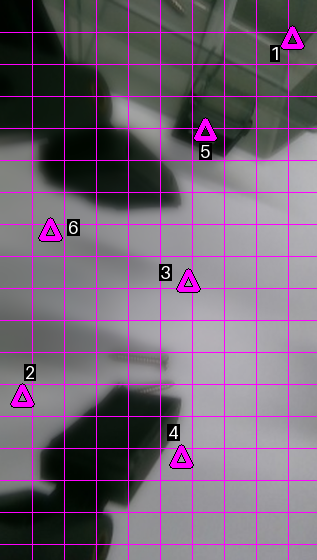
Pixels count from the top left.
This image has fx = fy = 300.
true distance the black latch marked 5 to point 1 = 7.9 cm
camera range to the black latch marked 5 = 12.4 cm
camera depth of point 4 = 13.1 cm
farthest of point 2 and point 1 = Point 1
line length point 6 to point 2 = 6.7 cm
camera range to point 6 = 12.3 cm
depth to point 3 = 13.6 cm
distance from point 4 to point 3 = 7.8 cm
